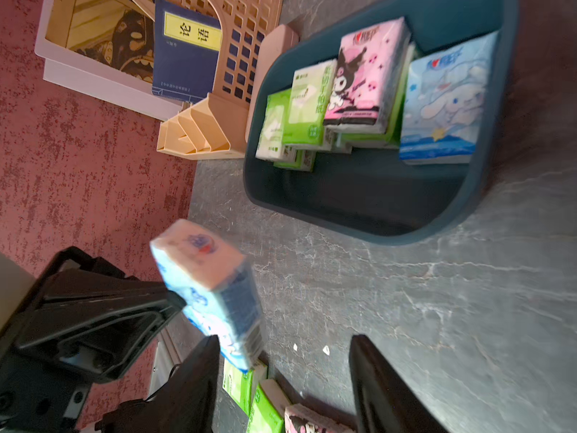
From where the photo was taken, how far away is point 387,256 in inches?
8.77

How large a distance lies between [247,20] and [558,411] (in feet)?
1.667

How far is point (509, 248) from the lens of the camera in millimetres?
163

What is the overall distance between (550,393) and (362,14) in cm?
26.3

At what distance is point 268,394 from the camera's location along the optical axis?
11.36 inches

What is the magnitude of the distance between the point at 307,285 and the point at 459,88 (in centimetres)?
22.1

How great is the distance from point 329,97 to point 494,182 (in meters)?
0.142

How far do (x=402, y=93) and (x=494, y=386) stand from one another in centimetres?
20.1

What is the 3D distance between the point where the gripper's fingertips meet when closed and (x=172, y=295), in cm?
8.1

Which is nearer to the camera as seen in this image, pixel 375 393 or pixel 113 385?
pixel 375 393

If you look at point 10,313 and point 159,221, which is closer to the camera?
point 10,313

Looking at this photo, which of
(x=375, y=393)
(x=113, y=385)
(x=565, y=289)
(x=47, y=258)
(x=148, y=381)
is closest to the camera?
(x=375, y=393)

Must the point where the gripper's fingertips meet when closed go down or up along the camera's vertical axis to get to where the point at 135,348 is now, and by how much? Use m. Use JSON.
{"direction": "down", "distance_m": 0.033}

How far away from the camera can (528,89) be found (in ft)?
0.537

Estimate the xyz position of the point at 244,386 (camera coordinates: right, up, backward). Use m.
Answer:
(-0.057, -0.203, -0.313)

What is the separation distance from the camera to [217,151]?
42.7cm

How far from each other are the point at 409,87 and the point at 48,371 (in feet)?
0.974

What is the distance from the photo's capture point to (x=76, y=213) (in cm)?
54.4

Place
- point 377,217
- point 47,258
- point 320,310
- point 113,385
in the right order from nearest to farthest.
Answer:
point 377,217 < point 320,310 < point 47,258 < point 113,385

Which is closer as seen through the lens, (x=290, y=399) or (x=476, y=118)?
(x=476, y=118)

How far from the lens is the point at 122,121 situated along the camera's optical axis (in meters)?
0.572

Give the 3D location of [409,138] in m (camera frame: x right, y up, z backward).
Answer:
(0.091, 0.056, -0.186)

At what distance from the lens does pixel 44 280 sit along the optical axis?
0.526 ft

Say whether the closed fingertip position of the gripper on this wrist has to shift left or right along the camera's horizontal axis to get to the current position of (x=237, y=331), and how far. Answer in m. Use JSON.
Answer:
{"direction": "left", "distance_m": 0.024}

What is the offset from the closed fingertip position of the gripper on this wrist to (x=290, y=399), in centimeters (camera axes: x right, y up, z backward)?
(0.4, -15.2, -19.4)

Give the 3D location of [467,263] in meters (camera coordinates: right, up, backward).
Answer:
(0.127, -0.031, -0.178)

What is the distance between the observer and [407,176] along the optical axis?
0.701ft
